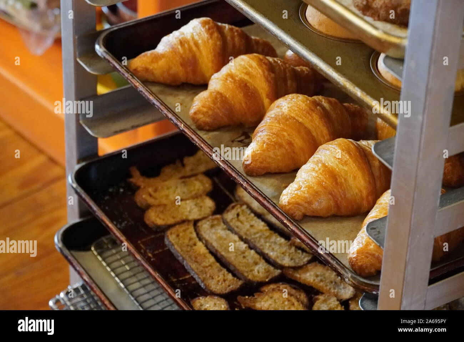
length the croissant located at (196, 52) please
(in cm)
14.9

Looking at the picture, what's the actual width of the croissant located at (196, 52) in cm?
6.5

How far is the croissant located at (196, 52) away from the round baked loaf located at (326, 24) in cm?
22.2

Could you estimate how far the round baked loaf located at (326, 24) is from the camera in cm?
91.3

